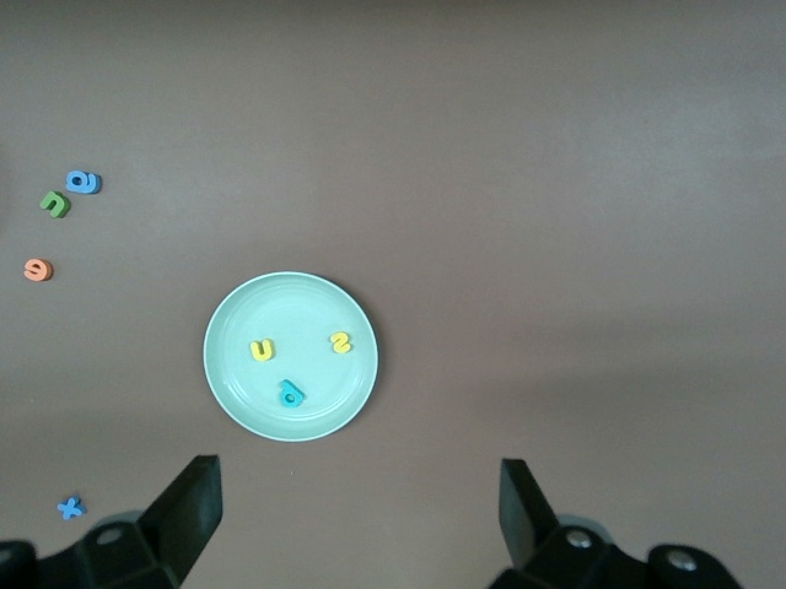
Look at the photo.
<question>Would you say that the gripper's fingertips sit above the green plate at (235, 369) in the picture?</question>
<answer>No.</answer>
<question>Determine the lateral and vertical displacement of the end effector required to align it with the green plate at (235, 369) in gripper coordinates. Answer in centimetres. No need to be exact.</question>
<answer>Shift 18 centimeters to the left and 7 centimeters down.</answer>
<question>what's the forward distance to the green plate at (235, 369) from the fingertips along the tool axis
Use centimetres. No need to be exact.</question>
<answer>Estimated 39 centimeters.</answer>
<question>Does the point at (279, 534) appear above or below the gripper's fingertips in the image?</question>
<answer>The point at (279, 534) appears below the gripper's fingertips in the image.</answer>
